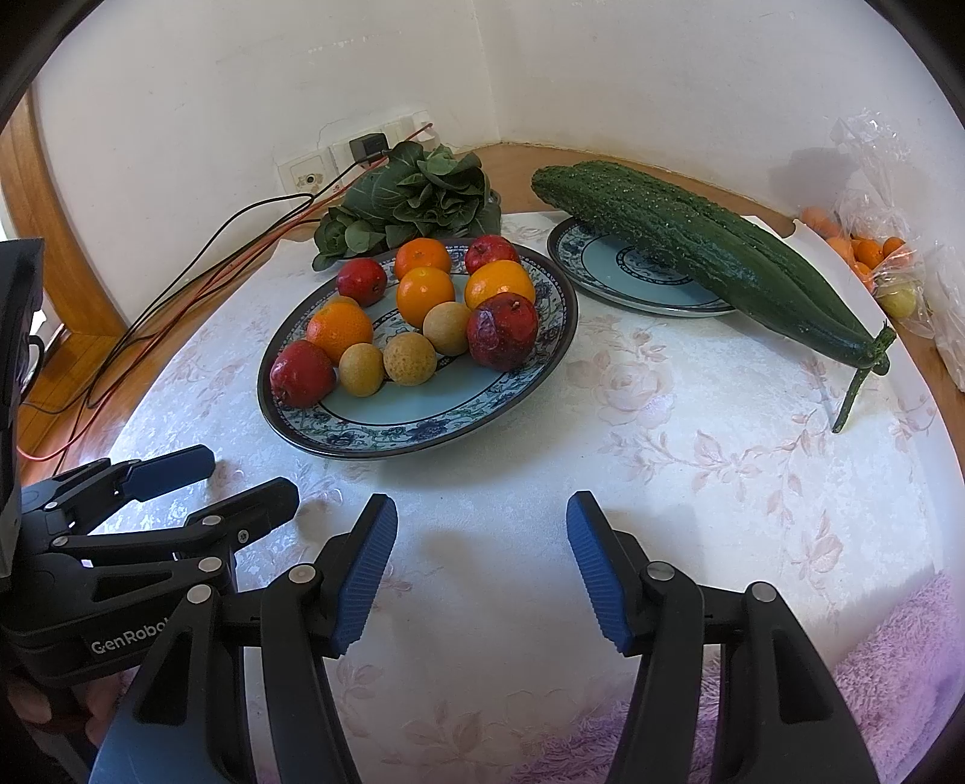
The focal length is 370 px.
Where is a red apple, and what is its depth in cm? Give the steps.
Position in the image: (487, 249)
Edge pixels: (465, 258), (512, 245)
Size in the image = √((512 - 465)² + (258 - 245)²) = 49 px
True size ≈ 2.7 cm
Distance from the camera = focal length · true size / size in the image = 370 · 2.7 / 49 = 20.4 cm
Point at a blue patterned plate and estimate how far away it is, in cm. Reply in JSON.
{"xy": [604, 265], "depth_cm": 21.9}
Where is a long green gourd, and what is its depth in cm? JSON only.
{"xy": [618, 199], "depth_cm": 19.0}
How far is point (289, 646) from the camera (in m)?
0.050
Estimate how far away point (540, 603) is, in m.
0.106
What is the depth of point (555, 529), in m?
0.123
